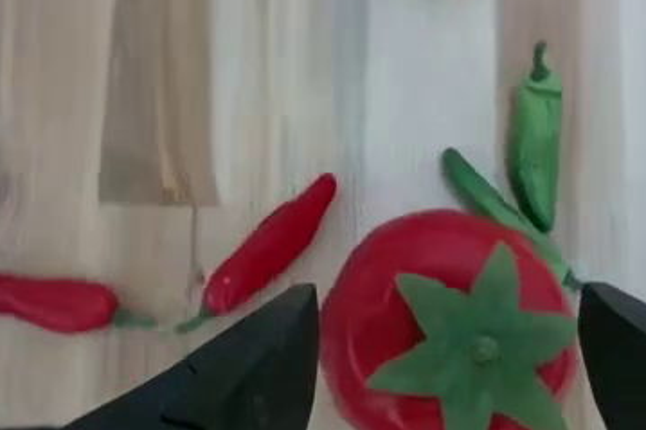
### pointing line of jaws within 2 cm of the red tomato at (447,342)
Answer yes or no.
yes

